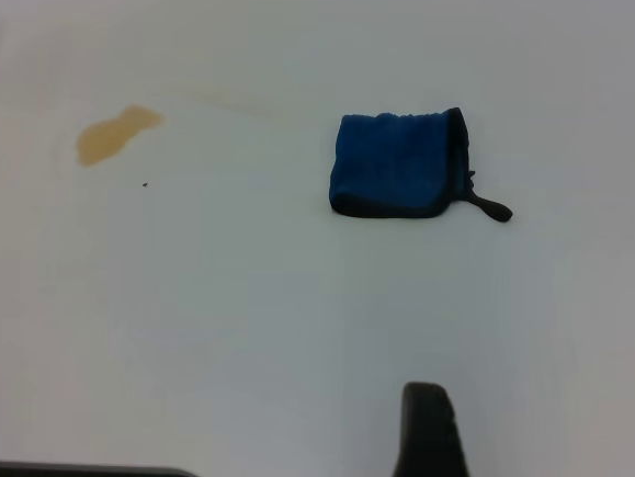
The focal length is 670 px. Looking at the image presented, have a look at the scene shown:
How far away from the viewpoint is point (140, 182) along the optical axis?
1.960ft

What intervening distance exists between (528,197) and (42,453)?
43.0cm

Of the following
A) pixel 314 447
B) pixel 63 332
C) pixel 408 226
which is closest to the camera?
pixel 314 447

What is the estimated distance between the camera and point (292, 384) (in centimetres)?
49.0

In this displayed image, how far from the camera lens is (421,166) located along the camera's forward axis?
58.3 cm

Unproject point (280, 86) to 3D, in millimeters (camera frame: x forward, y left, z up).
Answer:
(658, 37, 150)

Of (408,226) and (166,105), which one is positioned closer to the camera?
(408,226)

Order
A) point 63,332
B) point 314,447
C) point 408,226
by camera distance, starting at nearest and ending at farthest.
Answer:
point 314,447 → point 63,332 → point 408,226

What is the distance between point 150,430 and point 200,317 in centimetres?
9.2

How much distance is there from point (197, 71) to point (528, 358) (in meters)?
0.414

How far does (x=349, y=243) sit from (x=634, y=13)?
16.07 inches

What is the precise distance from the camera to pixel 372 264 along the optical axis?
544 mm

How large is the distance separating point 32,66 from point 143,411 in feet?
1.296

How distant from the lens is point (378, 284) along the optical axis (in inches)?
21.03

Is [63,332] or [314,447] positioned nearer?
[314,447]

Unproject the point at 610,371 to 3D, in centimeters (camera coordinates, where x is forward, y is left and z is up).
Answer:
(49.0, -21.3, -9.7)

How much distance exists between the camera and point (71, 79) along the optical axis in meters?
0.670

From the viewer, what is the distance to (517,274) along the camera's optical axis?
53.6 cm

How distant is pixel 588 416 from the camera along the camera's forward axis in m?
0.472

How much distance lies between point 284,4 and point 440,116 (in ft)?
0.770

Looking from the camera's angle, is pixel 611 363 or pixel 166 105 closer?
pixel 611 363

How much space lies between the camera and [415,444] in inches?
3.93

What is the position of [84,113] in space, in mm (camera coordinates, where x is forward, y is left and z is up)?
(644, 223, 120)
